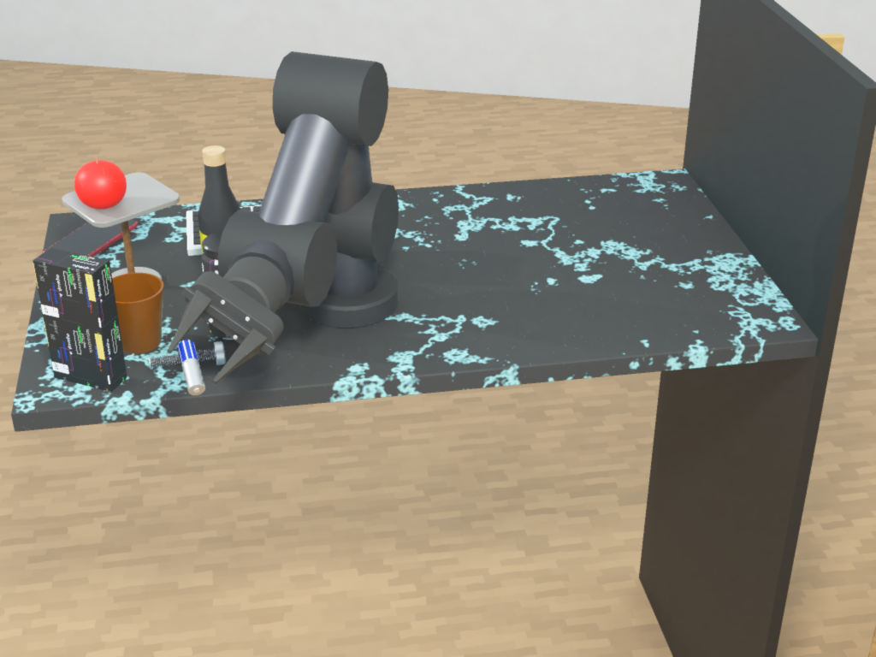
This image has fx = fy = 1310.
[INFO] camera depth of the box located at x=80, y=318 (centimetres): 163
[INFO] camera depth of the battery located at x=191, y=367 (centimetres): 140
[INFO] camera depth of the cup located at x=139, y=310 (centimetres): 171
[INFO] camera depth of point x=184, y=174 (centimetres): 447
